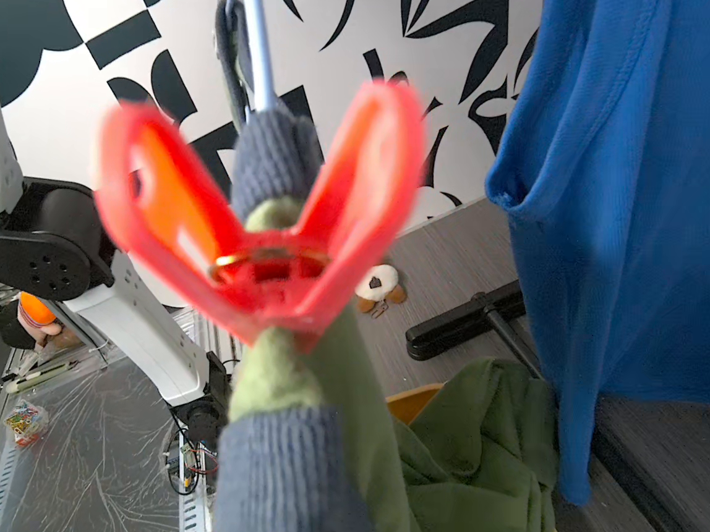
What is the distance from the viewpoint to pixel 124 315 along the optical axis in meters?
0.386

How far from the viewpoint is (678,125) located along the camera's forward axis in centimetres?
26.3

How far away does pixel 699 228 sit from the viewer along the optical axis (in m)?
0.307

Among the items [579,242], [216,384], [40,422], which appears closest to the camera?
[579,242]

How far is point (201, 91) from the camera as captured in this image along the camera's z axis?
2.016 feet

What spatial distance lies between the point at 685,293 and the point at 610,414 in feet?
0.733

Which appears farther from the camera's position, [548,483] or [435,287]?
[435,287]

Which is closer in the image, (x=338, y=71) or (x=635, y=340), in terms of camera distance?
(x=635, y=340)

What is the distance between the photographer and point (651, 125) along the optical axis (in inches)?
10.28

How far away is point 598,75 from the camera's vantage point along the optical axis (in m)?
0.235

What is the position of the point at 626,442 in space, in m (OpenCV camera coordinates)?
(0.286, 0.181, 0.492)

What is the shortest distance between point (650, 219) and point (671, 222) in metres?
0.014

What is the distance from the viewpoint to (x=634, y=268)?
0.330 metres

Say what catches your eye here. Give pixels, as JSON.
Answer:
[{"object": "red clothespin", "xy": [288, 289]}]

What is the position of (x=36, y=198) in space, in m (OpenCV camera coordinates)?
(-0.277, -0.056, 0.326)

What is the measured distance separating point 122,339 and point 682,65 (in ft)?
1.523

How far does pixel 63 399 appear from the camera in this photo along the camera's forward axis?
0.721 m

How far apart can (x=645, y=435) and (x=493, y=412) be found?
0.186 m
